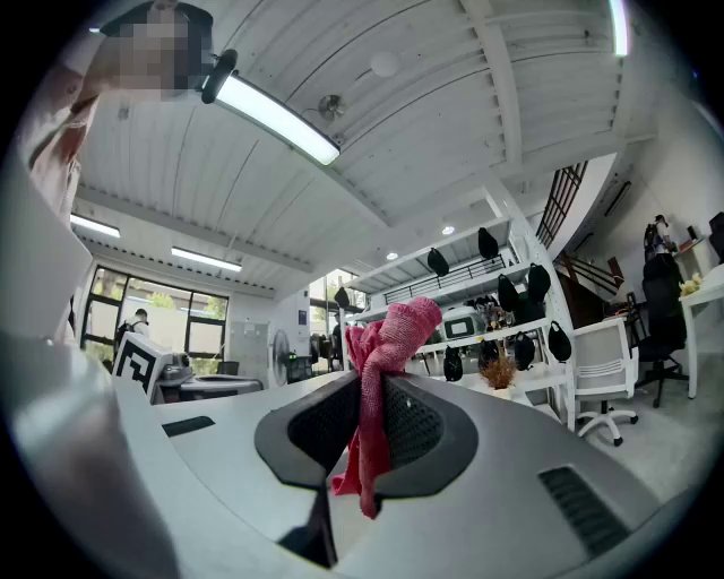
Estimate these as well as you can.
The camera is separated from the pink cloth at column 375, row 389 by 0.095 metres.
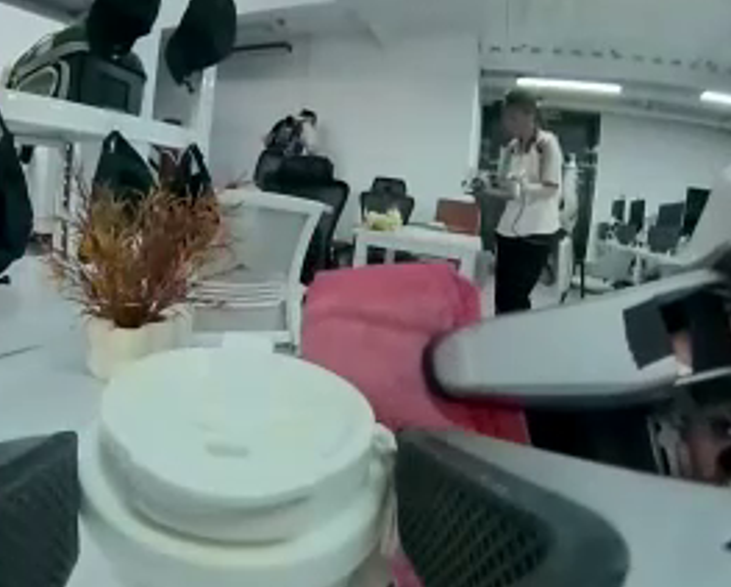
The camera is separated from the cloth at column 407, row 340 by 0.159 metres.
